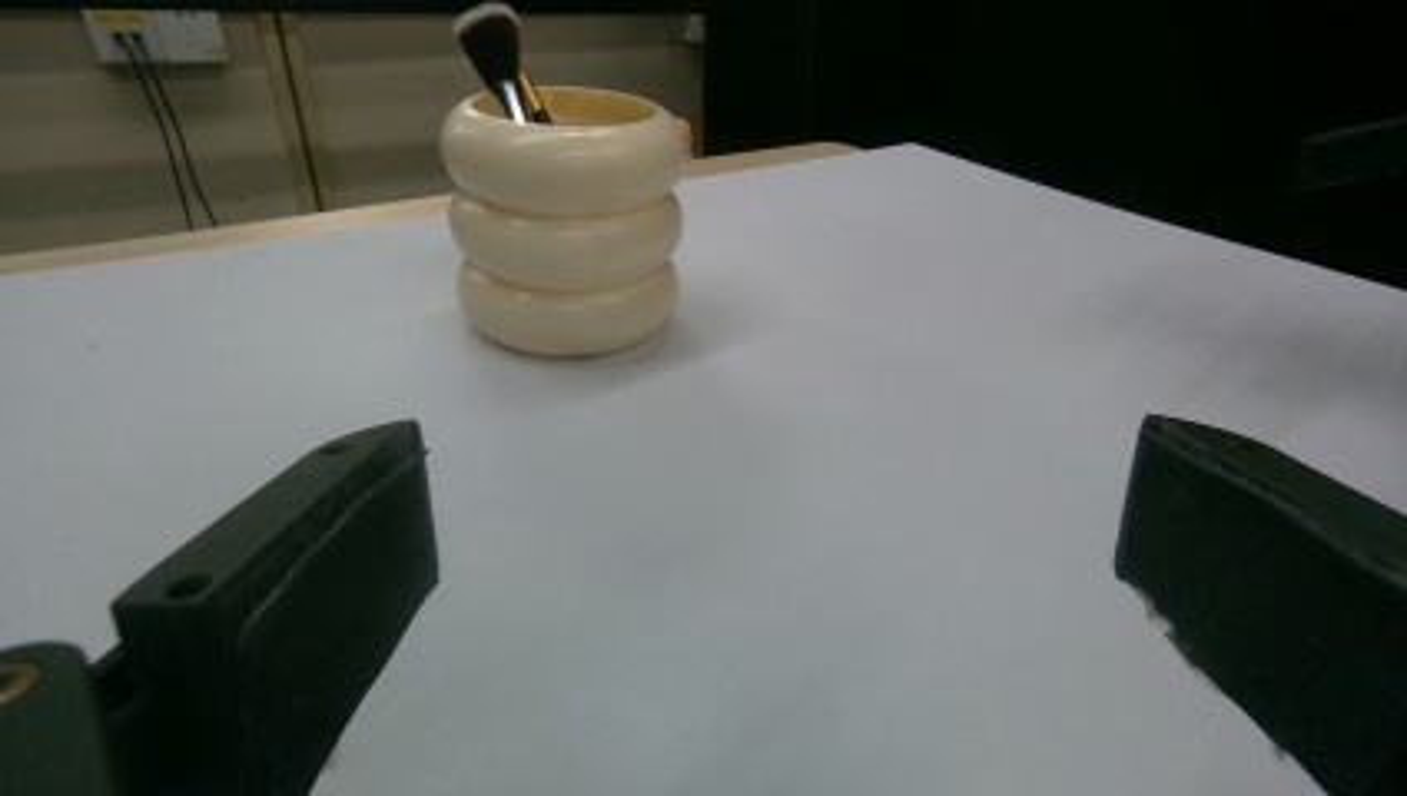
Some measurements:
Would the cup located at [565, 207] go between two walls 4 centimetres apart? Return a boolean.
False
